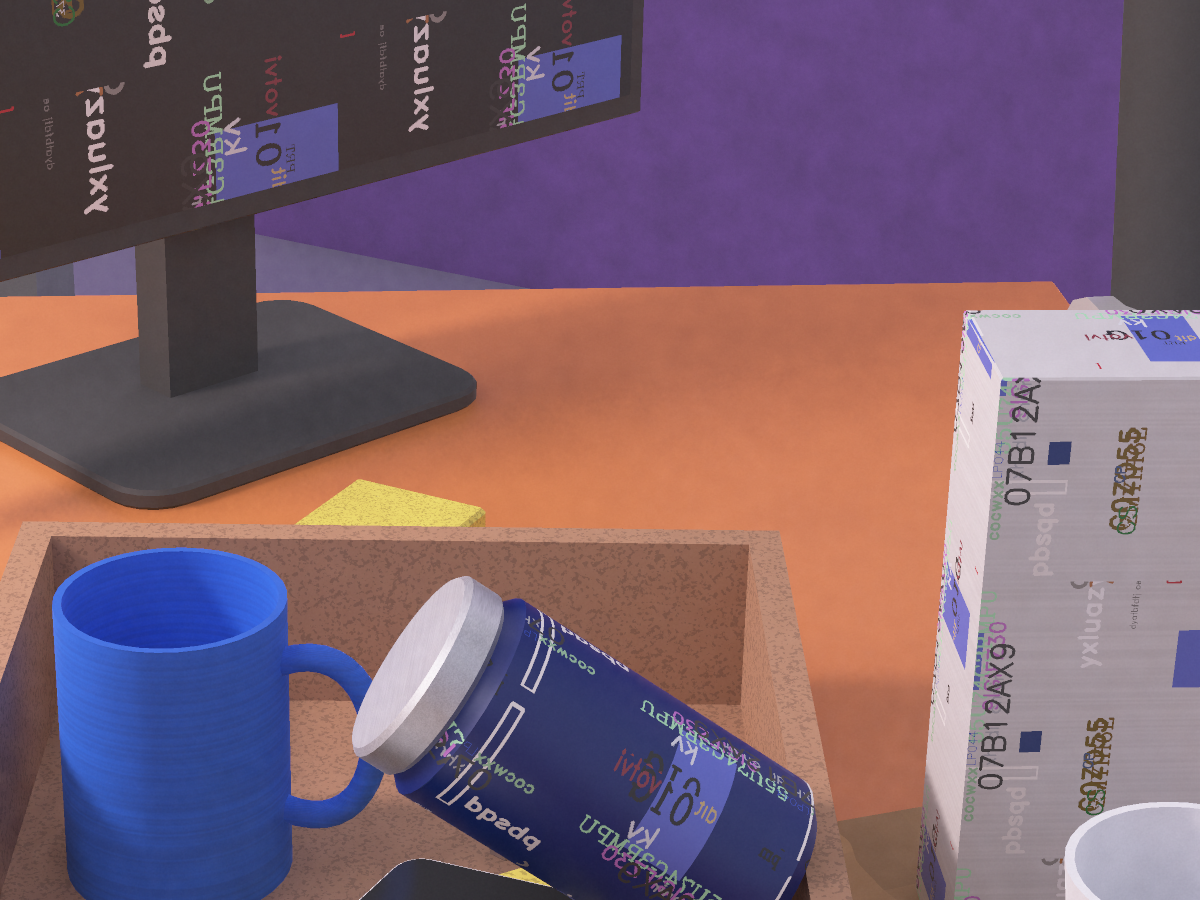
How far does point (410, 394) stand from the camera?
141.5 cm

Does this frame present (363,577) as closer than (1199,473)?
No

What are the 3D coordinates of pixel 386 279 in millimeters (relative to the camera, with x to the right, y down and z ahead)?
(-294, -235, 3889)

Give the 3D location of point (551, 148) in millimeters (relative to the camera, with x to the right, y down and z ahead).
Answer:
(-65, -403, 3777)

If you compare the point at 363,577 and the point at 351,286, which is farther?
the point at 351,286

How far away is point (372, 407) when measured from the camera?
1.40 m

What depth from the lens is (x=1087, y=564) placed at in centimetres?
91.0

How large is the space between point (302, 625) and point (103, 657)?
7.05 inches

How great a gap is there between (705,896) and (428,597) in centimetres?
27.6

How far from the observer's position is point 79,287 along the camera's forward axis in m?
3.83

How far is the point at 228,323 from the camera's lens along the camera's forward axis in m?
1.42

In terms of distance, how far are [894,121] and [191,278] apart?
225.1 centimetres

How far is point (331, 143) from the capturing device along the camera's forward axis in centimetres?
141.3

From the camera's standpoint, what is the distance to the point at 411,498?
1242mm

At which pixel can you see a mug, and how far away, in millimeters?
(185, 727), 959 millimeters

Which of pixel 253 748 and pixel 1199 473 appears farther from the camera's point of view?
pixel 253 748

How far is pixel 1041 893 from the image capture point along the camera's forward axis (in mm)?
960

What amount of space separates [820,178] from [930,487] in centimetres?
229.5
